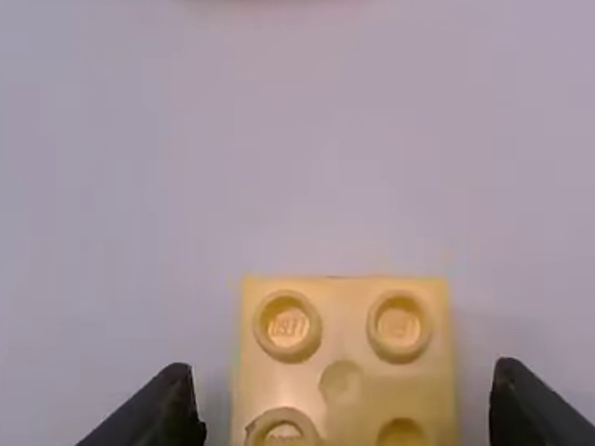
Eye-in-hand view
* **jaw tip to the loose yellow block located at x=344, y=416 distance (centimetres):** 1.1
